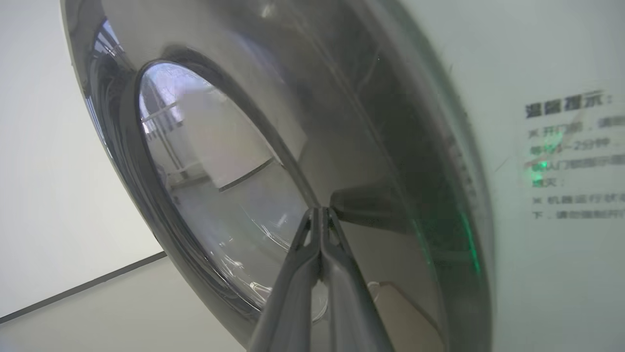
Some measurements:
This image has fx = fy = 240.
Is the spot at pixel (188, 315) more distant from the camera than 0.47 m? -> yep
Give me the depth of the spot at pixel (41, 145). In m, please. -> 0.922
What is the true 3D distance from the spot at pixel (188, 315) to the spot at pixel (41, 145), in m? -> 0.903
